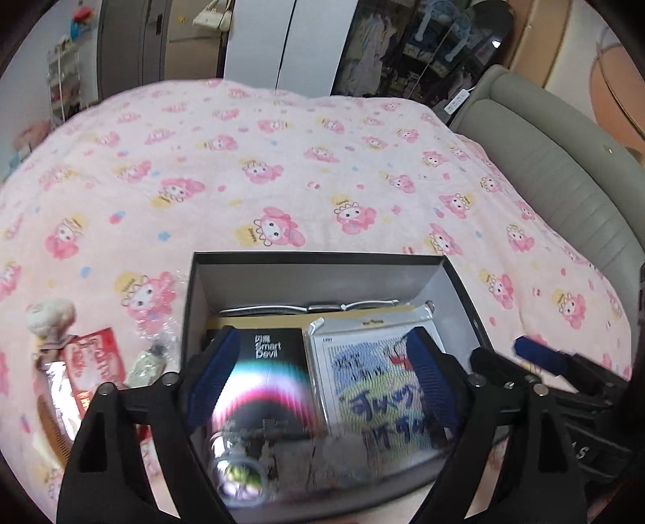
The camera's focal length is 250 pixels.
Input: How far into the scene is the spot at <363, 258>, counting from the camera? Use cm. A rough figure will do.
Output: I'd say 27 cm.
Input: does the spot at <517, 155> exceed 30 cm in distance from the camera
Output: Yep
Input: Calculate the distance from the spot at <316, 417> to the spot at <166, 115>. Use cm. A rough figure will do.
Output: About 85 cm.
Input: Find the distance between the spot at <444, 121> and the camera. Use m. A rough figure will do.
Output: I'd estimate 1.10 m.
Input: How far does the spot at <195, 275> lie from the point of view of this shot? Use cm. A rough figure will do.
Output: The spot at <195, 275> sits about 21 cm away.
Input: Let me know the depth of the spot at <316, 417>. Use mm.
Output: Maybe 204 mm.
